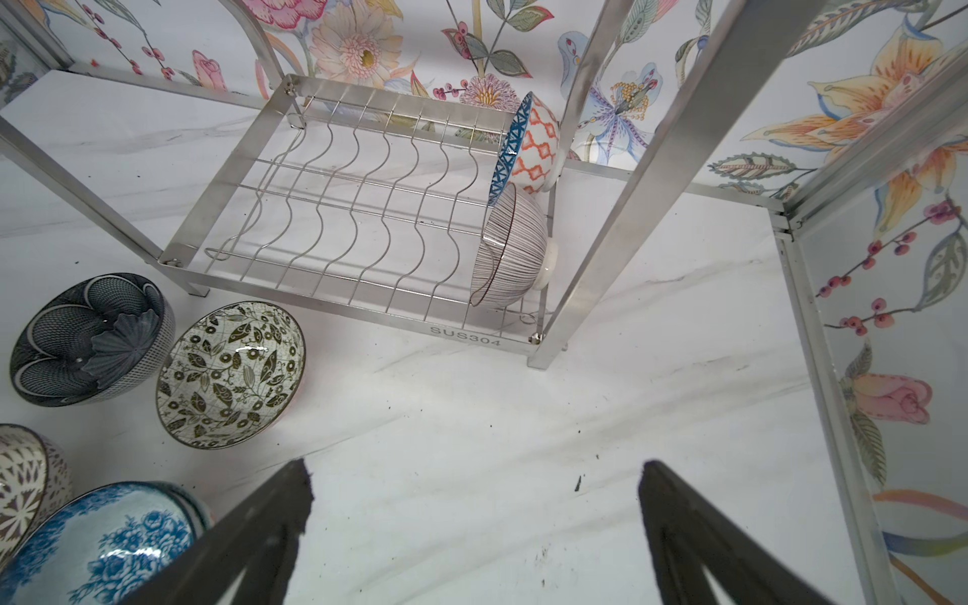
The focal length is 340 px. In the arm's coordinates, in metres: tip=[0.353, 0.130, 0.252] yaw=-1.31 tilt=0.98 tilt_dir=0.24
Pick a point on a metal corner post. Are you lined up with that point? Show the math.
Metal corner post: pixel (761, 26)
Spot straight below the gripper: (459, 487)
Offset right in the picture ≈ 0.081 m
Offset up in the picture ≈ 0.102 m
Picture right, in the arm's axes = (cos(yaw), sin(yaw)) = (cos(-1.31), sin(-1.31)) = (0.258, -0.966)
Picture up, in the arm's axes = (-sin(yaw), cos(yaw)) = (0.966, 0.258)
Move = offset right × picture right + offset up × picture up = 0.081 × (0.258, -0.966) + 0.102 × (0.966, 0.258) = (0.119, -0.052) m
Goal = tip + move = (0.353, 0.130) + (0.119, -0.052) = (0.472, 0.078) m
Distance to move = √(0.119² + (-0.052)²) = 0.130 m
Lined up (within 0.02 m)? 0.130 ≥ 0.02, so no
